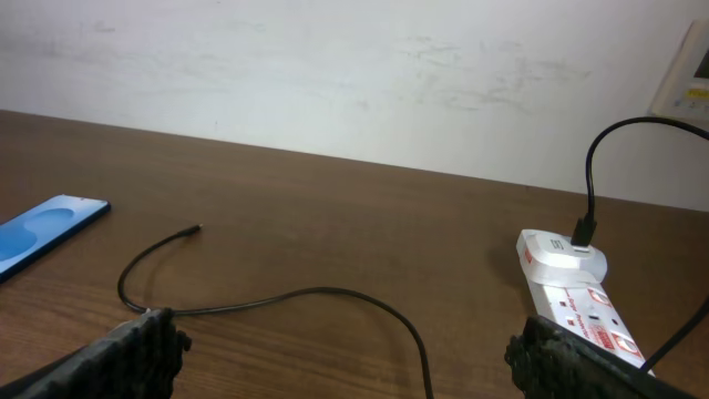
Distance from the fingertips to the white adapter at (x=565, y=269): 311 mm.
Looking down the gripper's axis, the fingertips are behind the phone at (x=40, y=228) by 264 mm.
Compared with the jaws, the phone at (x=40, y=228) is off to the left.
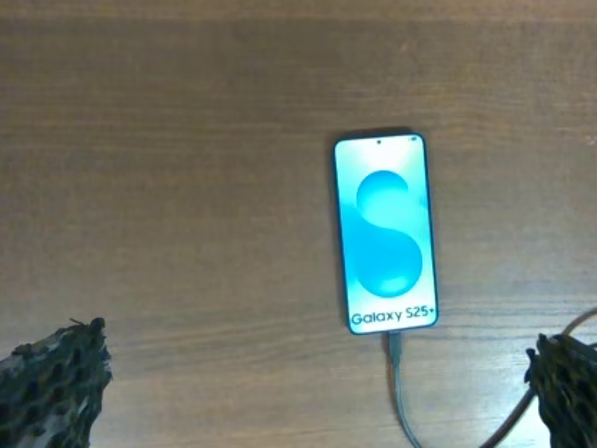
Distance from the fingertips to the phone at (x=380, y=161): 287 mm.
